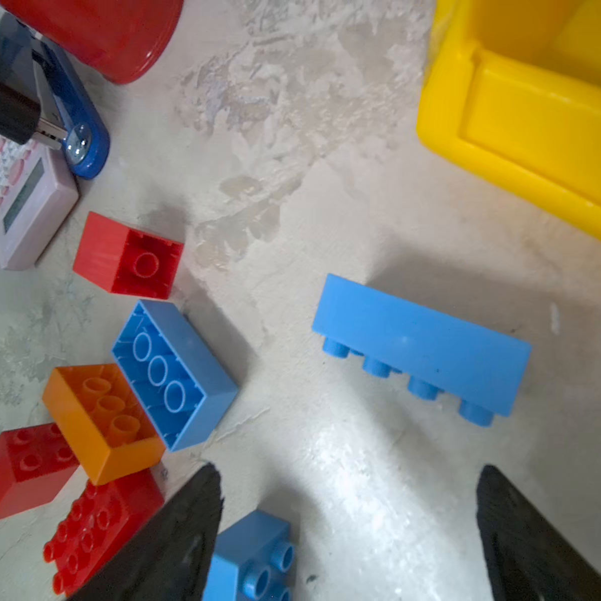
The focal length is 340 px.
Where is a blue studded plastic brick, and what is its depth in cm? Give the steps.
Location: (456, 357)
Opposite edges: (315, 317), (517, 389)
Apparent size = sqrt((517 - 315)**2 + (389 - 317)**2) = 214 px
True size ~ 6.4 cm
Depth = focal length * true size / apparent size = 340 * 6.4 / 214 = 10.2 cm
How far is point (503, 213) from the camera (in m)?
0.127
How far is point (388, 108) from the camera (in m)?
0.151
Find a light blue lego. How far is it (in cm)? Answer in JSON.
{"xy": [252, 560], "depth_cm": 12.5}
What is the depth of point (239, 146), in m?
0.186
